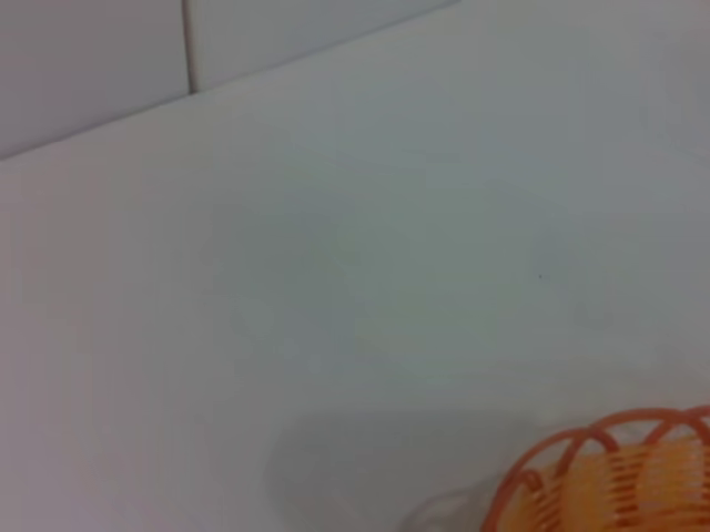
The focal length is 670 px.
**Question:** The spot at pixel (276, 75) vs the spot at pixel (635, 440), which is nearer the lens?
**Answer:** the spot at pixel (635, 440)

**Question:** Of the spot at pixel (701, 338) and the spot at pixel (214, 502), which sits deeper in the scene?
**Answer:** the spot at pixel (701, 338)

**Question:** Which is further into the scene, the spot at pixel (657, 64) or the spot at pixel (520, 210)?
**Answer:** the spot at pixel (657, 64)

